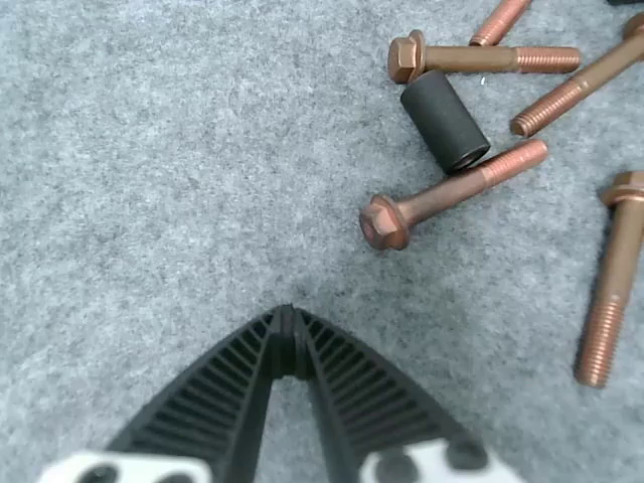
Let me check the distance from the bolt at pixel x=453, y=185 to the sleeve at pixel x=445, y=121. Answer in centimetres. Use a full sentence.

Measured in 3D, the distance from the bolt to the sleeve is 2 centimeters.

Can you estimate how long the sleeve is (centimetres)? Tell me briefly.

Lengthwise, the sleeve comes in at around 4 centimeters.

